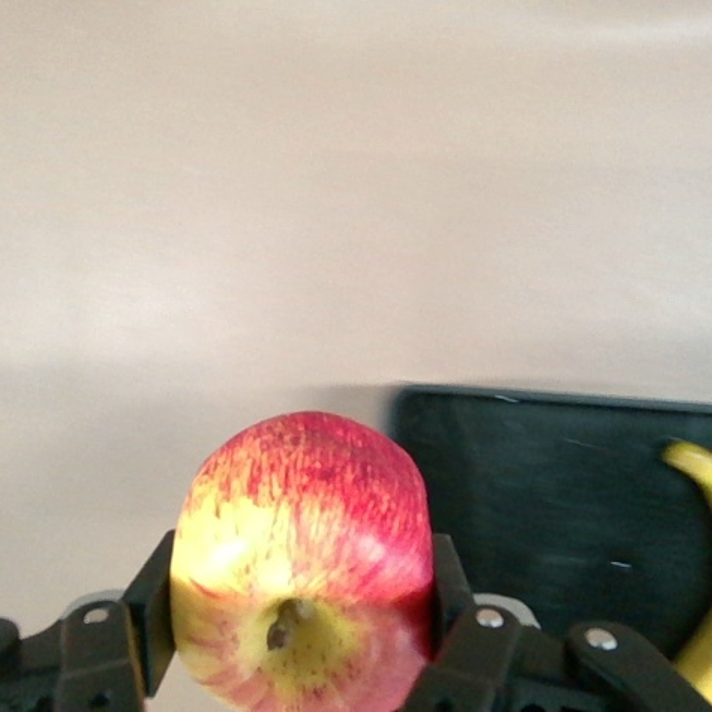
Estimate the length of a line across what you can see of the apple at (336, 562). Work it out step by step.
True size ≈ 6.0 cm
Edge pixels: (171, 562), (432, 562)
Size in the image = 432 − 171 = 261 px
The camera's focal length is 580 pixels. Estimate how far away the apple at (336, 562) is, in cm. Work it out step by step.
Depth = focal length × true size / size in the image = 580 × 6.0 / 261 = 13.3 cm
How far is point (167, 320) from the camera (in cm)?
39.3
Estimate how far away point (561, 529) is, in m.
0.373
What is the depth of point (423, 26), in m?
0.370
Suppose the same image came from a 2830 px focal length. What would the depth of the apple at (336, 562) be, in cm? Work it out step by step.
Depth = focal length × true size / size in the image = 2830 × 6.0 / 261 = 65.1 cm
